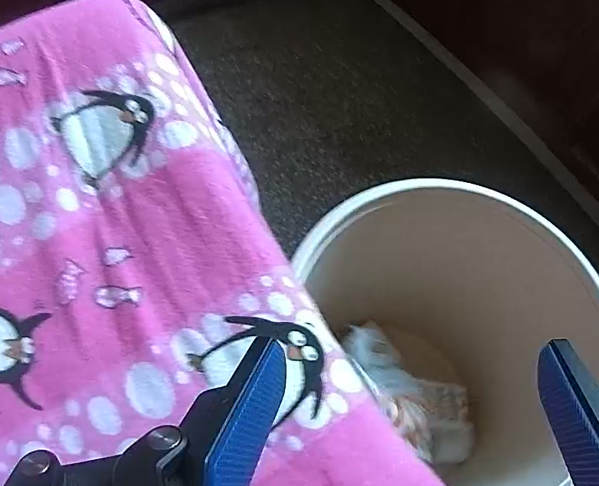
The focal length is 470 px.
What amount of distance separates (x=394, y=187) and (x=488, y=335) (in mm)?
214

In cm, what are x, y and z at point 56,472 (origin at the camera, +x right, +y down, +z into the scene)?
(-4.8, 4.2, 7.3)

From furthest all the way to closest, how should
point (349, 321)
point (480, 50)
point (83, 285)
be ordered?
1. point (480, 50)
2. point (349, 321)
3. point (83, 285)

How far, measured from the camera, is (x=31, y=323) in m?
0.189

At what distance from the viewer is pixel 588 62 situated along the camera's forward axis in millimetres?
776

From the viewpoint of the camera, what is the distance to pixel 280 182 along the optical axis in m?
0.934

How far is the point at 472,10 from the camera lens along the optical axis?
0.988 m

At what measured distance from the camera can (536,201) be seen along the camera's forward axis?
95.9 centimetres

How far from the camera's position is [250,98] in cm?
104.7

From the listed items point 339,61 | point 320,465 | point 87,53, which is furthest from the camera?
point 339,61

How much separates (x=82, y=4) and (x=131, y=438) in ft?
0.772

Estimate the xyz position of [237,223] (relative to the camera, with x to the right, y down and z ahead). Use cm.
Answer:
(-2.9, -0.9, 21.8)

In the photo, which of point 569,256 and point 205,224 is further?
point 569,256

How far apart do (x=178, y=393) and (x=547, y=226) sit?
31.1cm

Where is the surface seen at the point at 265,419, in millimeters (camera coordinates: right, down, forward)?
(-9, 41, 105)

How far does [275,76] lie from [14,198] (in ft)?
3.147

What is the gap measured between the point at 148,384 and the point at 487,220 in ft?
0.997

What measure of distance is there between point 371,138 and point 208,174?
84.1 centimetres

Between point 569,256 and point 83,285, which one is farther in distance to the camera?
point 569,256

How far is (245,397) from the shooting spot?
0.097 m

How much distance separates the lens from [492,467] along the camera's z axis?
0.392 meters

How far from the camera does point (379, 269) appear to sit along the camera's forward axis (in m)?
0.432
